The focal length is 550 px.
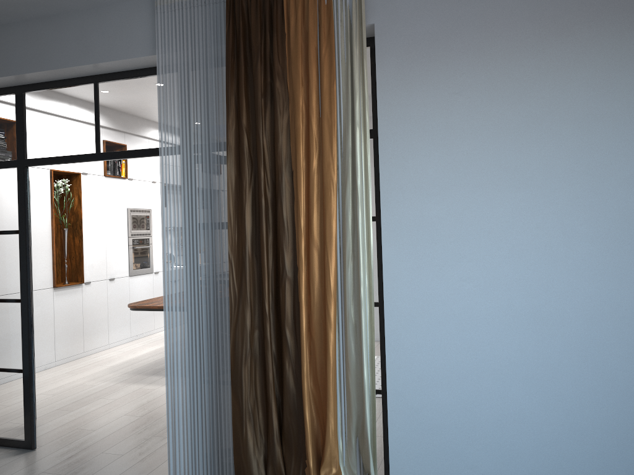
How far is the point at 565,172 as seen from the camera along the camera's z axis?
2.78 meters

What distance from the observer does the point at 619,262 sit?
2.70 metres

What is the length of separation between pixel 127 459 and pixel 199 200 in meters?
1.94

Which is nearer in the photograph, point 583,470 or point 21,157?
point 583,470

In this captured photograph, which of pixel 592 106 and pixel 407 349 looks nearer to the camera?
pixel 592 106

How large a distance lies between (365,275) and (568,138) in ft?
4.12

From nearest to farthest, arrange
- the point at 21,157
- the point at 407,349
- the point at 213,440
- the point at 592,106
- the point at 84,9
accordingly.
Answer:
1. the point at 592,106
2. the point at 407,349
3. the point at 213,440
4. the point at 84,9
5. the point at 21,157

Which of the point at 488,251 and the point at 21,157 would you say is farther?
the point at 21,157

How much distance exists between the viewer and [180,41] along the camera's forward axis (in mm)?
3390

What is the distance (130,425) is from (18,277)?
4.89ft

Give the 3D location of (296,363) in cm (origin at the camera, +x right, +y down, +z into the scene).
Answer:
(-12, 79, 309)

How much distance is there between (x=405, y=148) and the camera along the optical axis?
302 centimetres

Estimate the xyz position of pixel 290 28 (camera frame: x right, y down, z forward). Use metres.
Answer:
(-0.15, -1.11, 3.13)

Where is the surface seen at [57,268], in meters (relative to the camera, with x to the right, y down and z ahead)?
(-3.37, 0.59, 7.15)

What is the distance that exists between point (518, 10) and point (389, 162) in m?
1.02

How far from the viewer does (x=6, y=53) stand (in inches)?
151

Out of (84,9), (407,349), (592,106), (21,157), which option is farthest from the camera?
(21,157)

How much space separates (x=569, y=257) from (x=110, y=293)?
21.2ft

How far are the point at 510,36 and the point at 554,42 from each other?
22cm

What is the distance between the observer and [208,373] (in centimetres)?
334

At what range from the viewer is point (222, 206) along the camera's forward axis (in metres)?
3.31

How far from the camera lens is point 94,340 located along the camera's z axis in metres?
7.30

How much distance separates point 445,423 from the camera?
2955 mm
